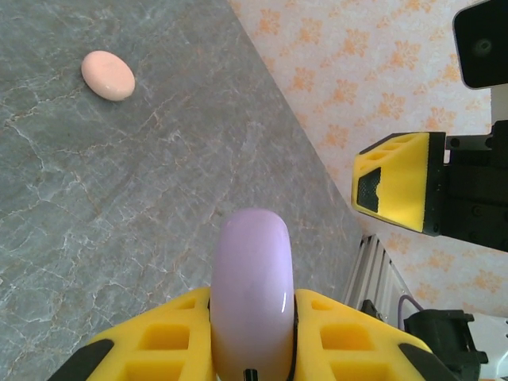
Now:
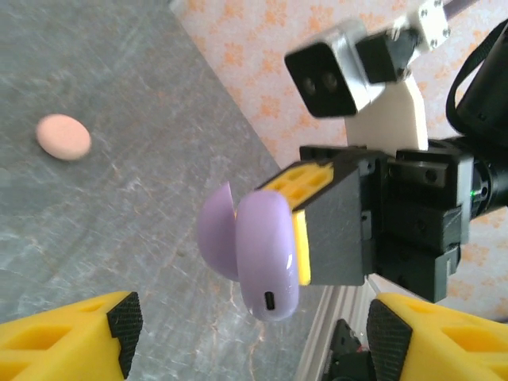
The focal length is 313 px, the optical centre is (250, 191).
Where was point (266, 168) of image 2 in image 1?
[298, 141]
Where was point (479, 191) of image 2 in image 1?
out of view
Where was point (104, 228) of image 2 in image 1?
[146, 175]
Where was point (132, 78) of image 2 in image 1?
[172, 30]
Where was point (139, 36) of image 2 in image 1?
out of view
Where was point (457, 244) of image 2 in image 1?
moved
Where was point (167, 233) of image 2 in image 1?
[205, 190]
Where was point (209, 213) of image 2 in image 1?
moved
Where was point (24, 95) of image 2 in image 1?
[68, 29]
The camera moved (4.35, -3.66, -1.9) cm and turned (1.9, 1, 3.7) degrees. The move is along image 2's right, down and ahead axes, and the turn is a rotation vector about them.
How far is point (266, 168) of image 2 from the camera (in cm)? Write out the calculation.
Same point in image 1: (298, 141)
Lens distortion: small
With the camera's turn undone = (298, 141) rotated by (-1.9, -1, -3.7) degrees = (289, 149)
Parallax in x = 289 - 266 = 23 px
Pixels from centre = 289 - 250 = 39 px
Depth = (focal length * move right - pixels from centre * move ahead) / parallax = (313 * 4.35 - 39 * (-1.9)) / 23 = (1361.55 - (-74.1)) / 23 = 1435.65 / 23 = 62.4 cm
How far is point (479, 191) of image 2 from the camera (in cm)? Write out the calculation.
Same point in image 1: out of view, so can't triangulate
Estimated depth: about 17.8 cm
